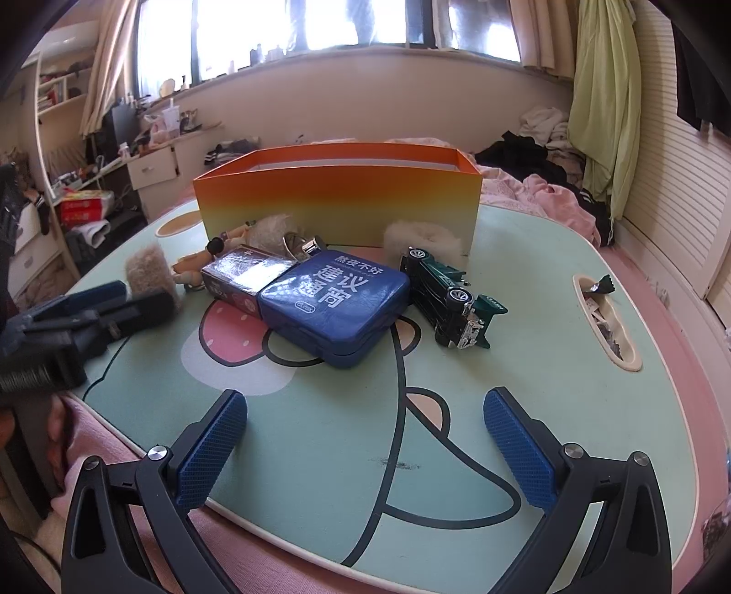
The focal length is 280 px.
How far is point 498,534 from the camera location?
69mm

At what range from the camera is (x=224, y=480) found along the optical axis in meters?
0.088

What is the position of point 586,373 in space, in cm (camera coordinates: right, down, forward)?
(12.6, 3.6, 12.0)

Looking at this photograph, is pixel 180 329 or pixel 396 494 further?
pixel 180 329

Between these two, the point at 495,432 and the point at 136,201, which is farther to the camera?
the point at 136,201

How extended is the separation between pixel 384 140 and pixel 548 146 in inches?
30.42

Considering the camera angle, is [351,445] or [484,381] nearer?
[351,445]

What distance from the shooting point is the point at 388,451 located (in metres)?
0.101

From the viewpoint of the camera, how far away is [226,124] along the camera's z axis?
116.1cm

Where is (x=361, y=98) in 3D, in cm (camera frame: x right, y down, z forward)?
(-1.7, -99.8, 105.0)

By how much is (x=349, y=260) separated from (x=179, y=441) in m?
0.130

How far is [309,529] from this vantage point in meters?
0.076

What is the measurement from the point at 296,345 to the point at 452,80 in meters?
1.384

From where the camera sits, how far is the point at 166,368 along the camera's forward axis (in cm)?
13.0

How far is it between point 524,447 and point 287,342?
121mm

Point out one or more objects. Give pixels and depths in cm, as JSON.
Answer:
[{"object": "mint lap table", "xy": [525, 389], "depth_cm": 11.8}, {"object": "orange box", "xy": [338, 201], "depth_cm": 19.4}]

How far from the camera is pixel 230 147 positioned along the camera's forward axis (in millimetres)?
1152

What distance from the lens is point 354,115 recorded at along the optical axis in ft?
3.644
